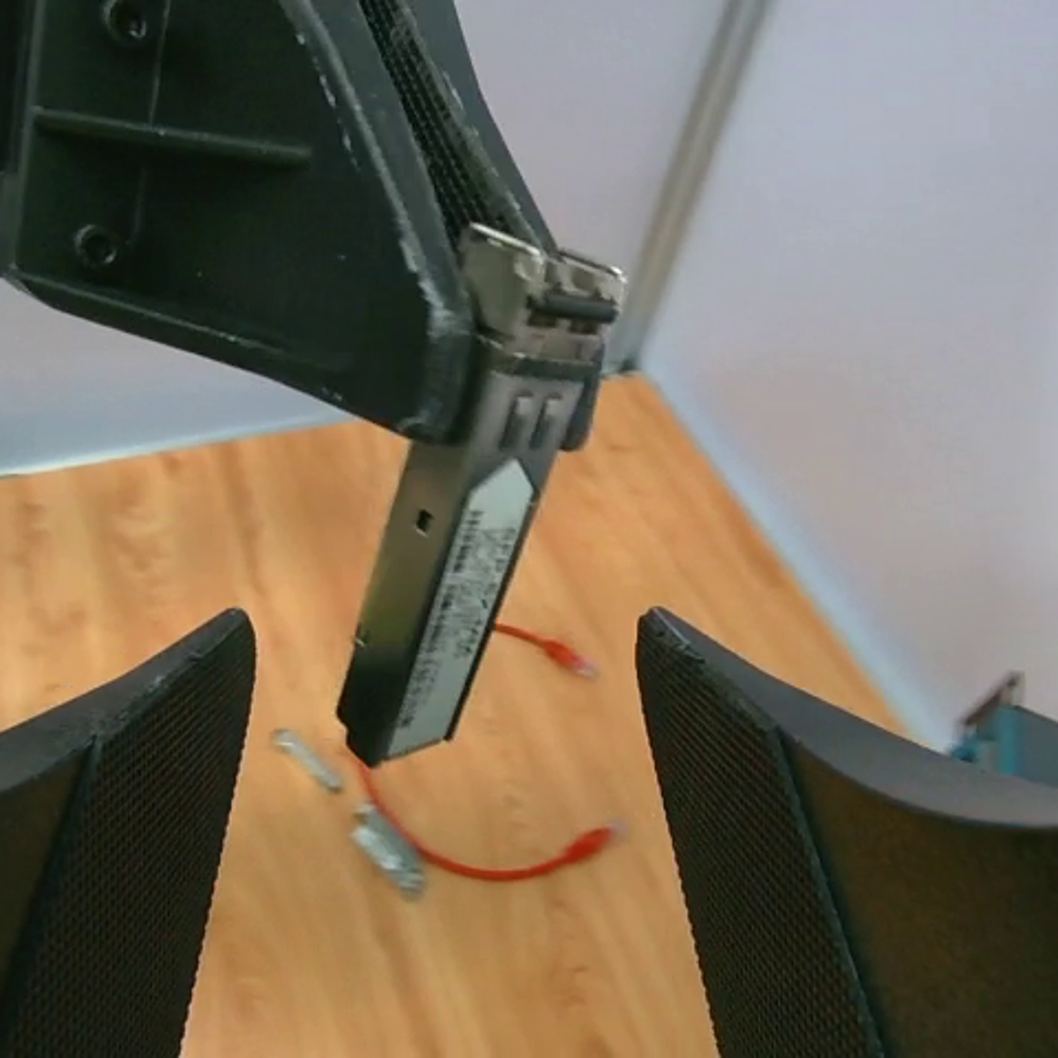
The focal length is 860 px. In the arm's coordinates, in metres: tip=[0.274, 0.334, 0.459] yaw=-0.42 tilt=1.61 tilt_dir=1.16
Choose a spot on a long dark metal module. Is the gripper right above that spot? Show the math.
Long dark metal module: pixel (450, 574)
Spot straight below the gripper: (444, 641)
Gap right in the picture: about -0.008 m
Gap up in the picture: about -0.034 m (measured parallel to the ground, though from here the point appears above the landing spot)
Picture right, in the arm's axes = (cos(yaw), sin(yaw)) = (cos(-0.42), sin(-0.42)) = (0.913, -0.408)
Picture up, in the arm's axes = (-sin(yaw), cos(yaw)) = (0.408, 0.913)
Move = gap right * picture right + gap up * picture up = -0.008 * (0.913, -0.408) + (-0.034) * (0.408, 0.913) = (-0.021, -0.028) m
Goal = tip + move = (0.274, 0.334) + (-0.021, -0.028) = (0.253, 0.306) m
Distance to move = sqrt((-0.021)^2 + (-0.028)^2) = 0.035 m
Lined up (within 0.02 m)? 0.035 >= 0.02, so no
